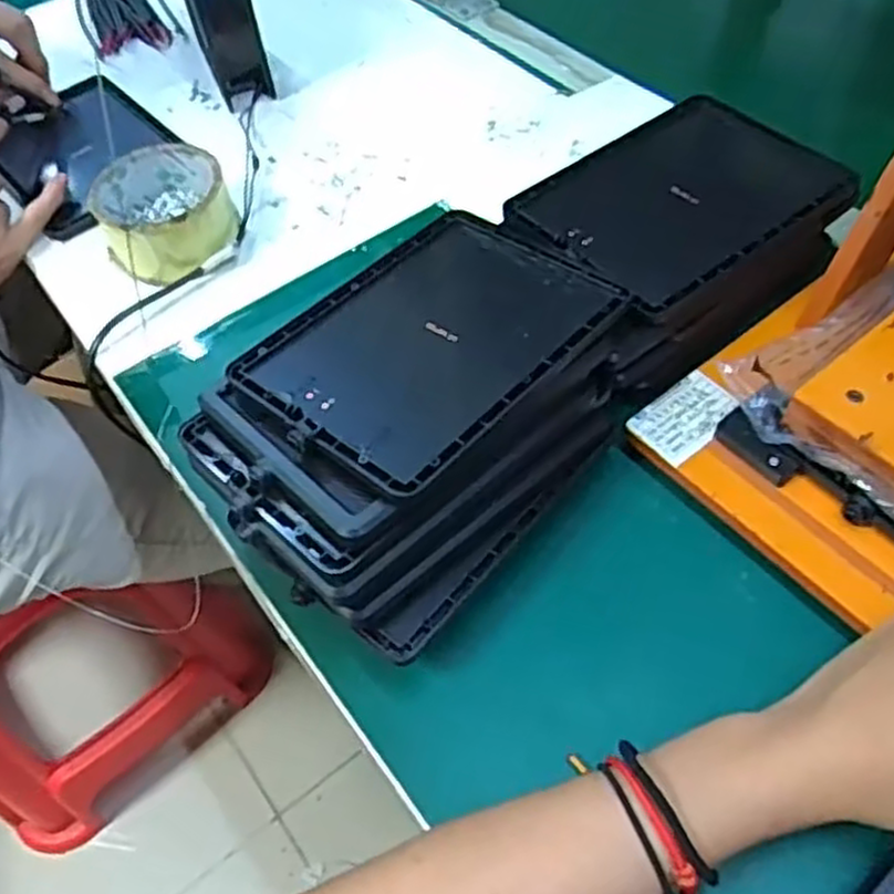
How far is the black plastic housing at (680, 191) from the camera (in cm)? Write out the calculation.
Edge pixels: (504, 225), (857, 176)
Physical span ~ 19.4 cm
Span in the image = sqrt((857 - 504)**2 + (225 - 176)**2) = 356 px
Focal length ~ 830 px
Depth = focal length * physical span / span in the image = 830 * 19.4 / 356 = 45.2 cm
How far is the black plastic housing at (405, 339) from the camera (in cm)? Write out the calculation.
Edge pixels: (234, 379), (623, 299)
Physical span ~ 18.7 cm
Span in the image = sqrt((623 - 234)**2 + (379 - 299)**2) = 397 px
Depth = focal length * physical span / span in the image = 830 * 18.7 / 397 = 39.1 cm
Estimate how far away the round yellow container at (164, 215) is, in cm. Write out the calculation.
Edge pixels: (105, 239), (224, 182)
Physical span ~ 8.6 cm
Span in the image = sqrt((224 - 105)**2 + (239 - 182)**2) = 132 px
Depth = focal length * physical span / span in the image = 830 * 8.6 / 132 = 54.1 cm
